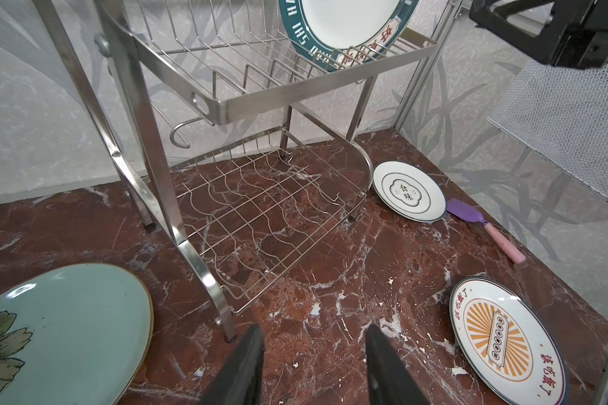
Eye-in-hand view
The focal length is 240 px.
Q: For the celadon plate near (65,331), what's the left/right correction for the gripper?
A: left: 30.9 cm
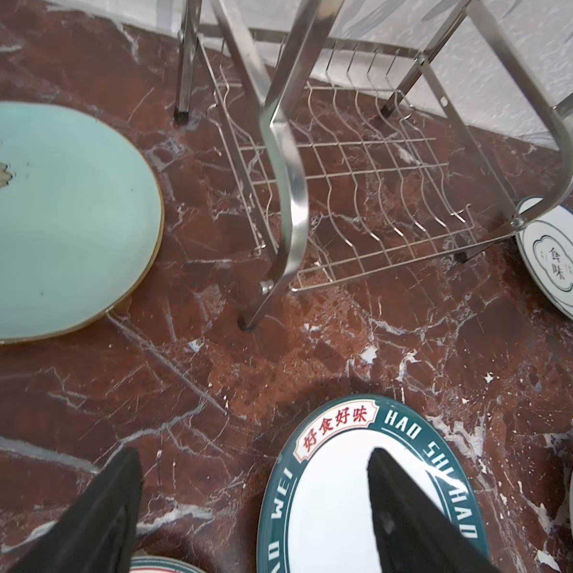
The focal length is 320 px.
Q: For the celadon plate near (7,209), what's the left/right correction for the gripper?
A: left: 19.7 cm
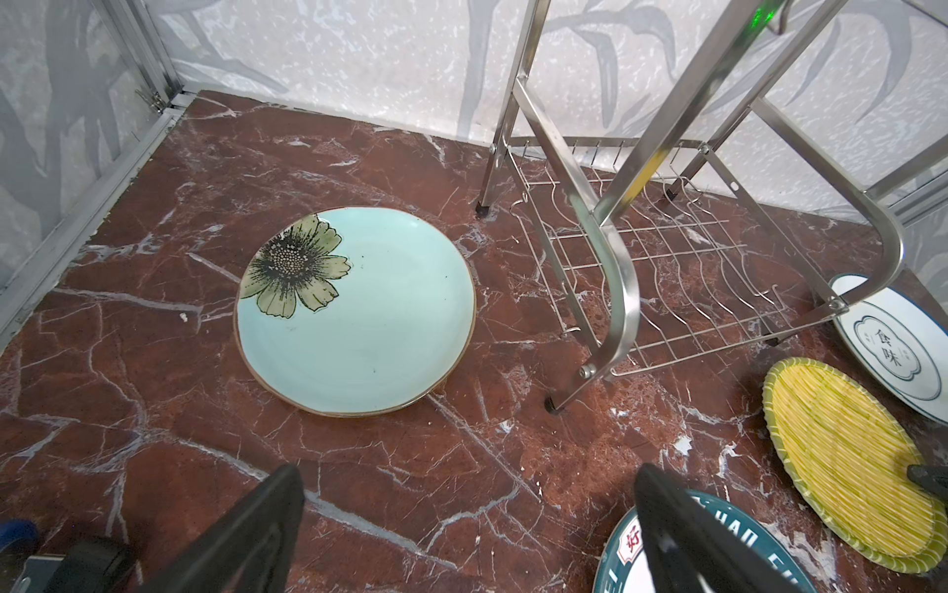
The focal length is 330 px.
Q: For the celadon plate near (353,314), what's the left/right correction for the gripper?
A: left: 10.4 cm
